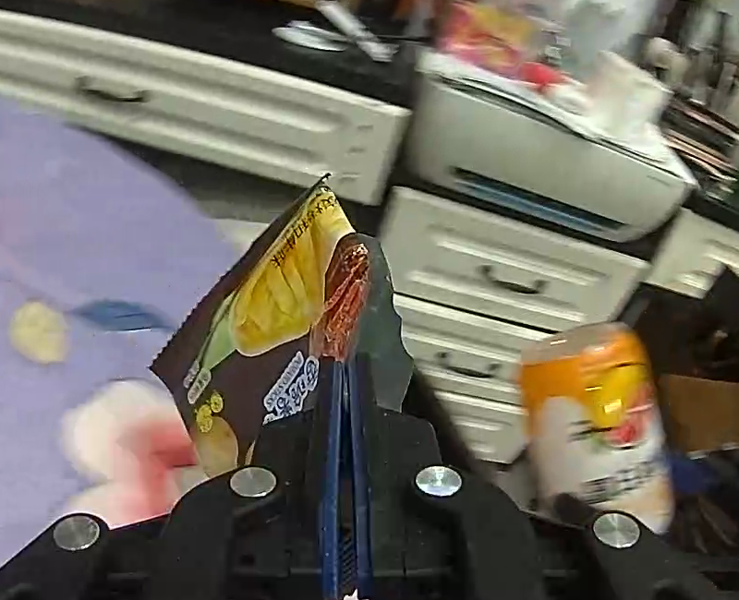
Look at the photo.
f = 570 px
Q1. Estimate depth: the point at x=498, y=284. Reply in plain English.
A1. Somewhere near 86.8 centimetres.

Q2. Tell me the distance from the camera to the point at x=503, y=40. Reply in plain English.
A2. It's roughly 69.8 centimetres from the lens.

Q3. I need to know: is the point at x=585, y=343 nearer the camera than the point at x=255, y=122 is? (Y/N)
A3. Y.

Q4. Checking: how far is the point at x=577, y=388 from my camera right now? Reply in plain English.
A4. 22.9 centimetres or so.

Q5. From where the camera stands, is the point at x=291, y=585 or the point at x=93, y=493 closer? Reply in plain English.
A5. The point at x=291, y=585 is closer to the camera.

Q6. Between the point at x=93, y=493 and the point at x=498, y=284, how far is it? Reply in plain English.
A6. My estimate is 73.2 centimetres.

Q7. Distance between the point at x=291, y=585 and the point at x=577, y=388 please
Reply in plain English.
A7. 18.6 centimetres or so.

